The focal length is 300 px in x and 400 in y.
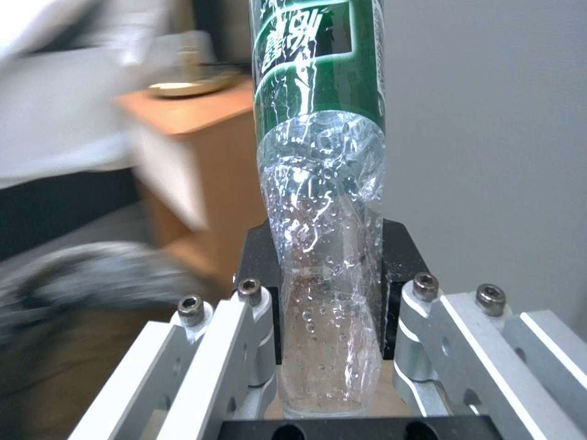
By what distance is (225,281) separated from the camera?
664mm

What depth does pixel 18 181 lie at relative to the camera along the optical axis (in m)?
0.755

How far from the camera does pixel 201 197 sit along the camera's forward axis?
0.557 m

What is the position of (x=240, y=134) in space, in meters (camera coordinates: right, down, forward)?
(-0.106, -0.126, 0.583)

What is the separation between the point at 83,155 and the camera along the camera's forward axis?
0.831m

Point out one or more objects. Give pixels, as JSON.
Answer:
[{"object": "green label", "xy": [318, 66]}]

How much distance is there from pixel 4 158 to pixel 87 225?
225 mm

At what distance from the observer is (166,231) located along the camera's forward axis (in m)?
0.925

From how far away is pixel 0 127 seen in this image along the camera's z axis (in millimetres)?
715

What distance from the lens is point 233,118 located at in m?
0.566

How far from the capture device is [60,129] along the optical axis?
0.786 meters

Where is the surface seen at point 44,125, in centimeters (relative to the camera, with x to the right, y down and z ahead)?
(-65.1, -18.4, 76.4)
